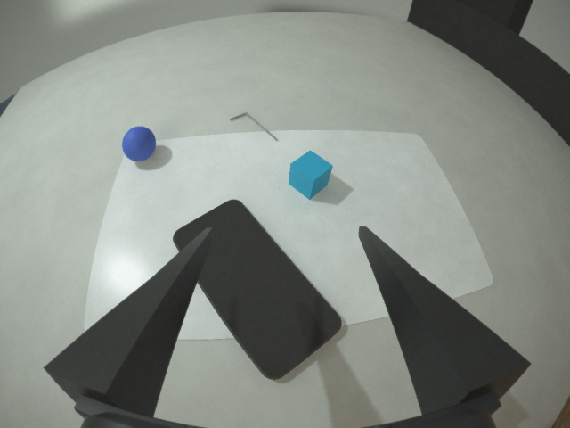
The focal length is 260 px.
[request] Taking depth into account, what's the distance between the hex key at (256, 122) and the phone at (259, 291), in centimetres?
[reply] 22 centimetres
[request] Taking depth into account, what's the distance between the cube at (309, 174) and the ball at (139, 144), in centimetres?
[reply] 19 centimetres
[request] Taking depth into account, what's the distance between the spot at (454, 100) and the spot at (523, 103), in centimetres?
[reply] 46 centimetres
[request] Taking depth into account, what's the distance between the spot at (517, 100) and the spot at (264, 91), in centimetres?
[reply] 85 centimetres
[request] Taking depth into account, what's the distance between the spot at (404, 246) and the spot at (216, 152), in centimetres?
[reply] 23 centimetres
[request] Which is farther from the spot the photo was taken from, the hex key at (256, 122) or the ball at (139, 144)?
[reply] The hex key
